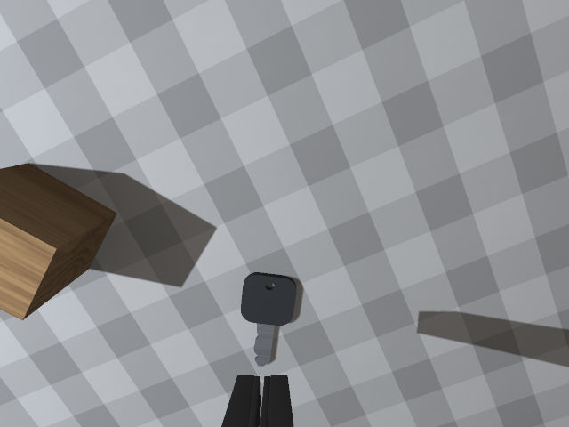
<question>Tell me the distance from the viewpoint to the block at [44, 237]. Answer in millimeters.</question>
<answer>119 mm</answer>
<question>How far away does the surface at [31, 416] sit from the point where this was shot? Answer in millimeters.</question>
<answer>189 mm</answer>
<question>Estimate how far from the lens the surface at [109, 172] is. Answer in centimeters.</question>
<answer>15.4 cm</answer>
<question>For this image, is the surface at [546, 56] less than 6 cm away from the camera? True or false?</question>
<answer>false</answer>
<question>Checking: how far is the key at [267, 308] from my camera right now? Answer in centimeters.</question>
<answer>16.6 cm</answer>
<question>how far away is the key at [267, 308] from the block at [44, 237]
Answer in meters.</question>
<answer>0.091 m</answer>
